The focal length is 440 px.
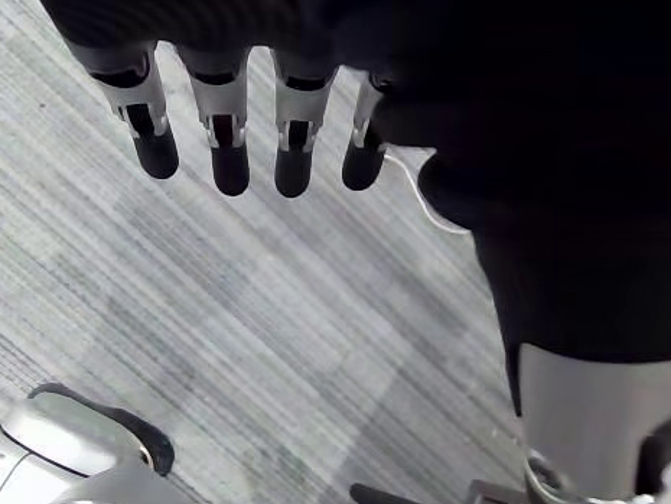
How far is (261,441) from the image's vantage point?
0.588 metres

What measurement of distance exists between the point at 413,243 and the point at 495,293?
70.3 cm

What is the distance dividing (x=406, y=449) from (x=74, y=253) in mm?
551

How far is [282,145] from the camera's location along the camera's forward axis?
154mm

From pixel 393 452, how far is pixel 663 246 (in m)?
0.688

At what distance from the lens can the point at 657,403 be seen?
0.066 metres

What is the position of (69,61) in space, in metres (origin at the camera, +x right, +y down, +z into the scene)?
(-0.361, -0.259, 0.570)

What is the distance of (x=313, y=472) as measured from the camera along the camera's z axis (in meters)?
0.609

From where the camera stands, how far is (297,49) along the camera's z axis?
0.204ft

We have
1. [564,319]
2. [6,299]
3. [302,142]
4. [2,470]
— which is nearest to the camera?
[564,319]

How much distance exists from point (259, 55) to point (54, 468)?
2.171 feet

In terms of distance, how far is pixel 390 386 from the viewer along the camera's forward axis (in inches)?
27.06

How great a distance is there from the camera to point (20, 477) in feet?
0.649

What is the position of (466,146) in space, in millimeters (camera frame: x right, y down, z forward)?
(17, -13, 56)

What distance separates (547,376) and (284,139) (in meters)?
0.112

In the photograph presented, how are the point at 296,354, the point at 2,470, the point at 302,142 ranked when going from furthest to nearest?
the point at 296,354, the point at 2,470, the point at 302,142

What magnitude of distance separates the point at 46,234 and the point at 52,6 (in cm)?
55.6

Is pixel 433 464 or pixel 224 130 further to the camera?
pixel 433 464

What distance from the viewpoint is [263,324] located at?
62.1cm

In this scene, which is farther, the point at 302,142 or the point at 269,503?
the point at 269,503

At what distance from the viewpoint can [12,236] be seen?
0.503m

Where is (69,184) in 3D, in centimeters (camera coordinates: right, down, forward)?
(-34.2, -8.8, 54.2)

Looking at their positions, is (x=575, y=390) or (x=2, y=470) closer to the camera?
(x=575, y=390)
